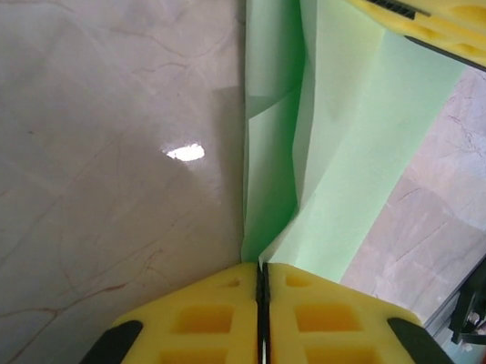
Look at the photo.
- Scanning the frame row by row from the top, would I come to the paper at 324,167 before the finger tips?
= yes
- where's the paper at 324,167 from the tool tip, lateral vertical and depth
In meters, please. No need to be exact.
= right 0.02, up 0.02, forward 0.02
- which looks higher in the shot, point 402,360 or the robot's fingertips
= the robot's fingertips
